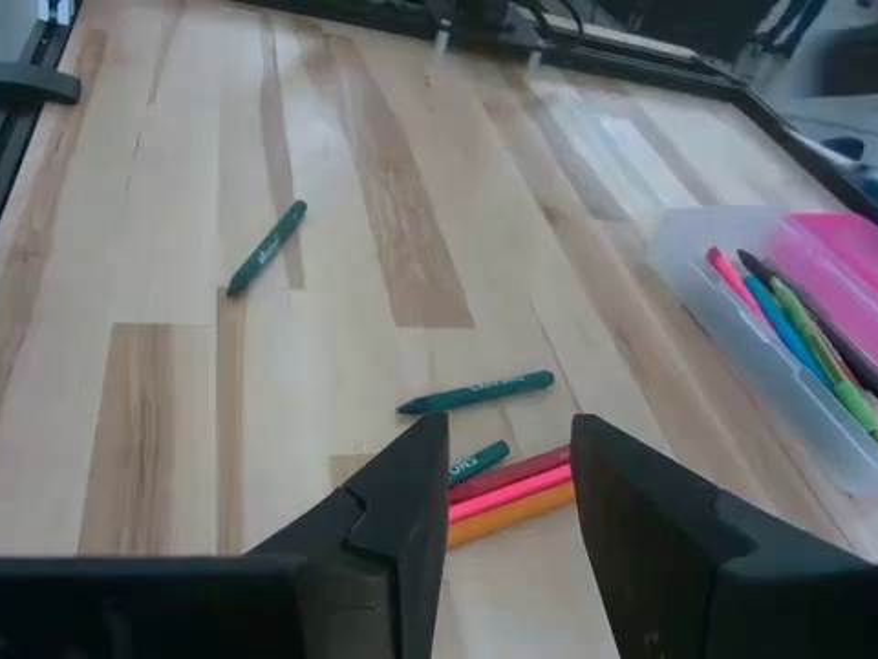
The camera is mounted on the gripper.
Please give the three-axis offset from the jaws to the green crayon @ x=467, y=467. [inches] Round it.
left by 0, down by 4 and forward by 5
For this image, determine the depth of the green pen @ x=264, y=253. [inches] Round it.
12
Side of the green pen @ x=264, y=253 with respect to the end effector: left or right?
left
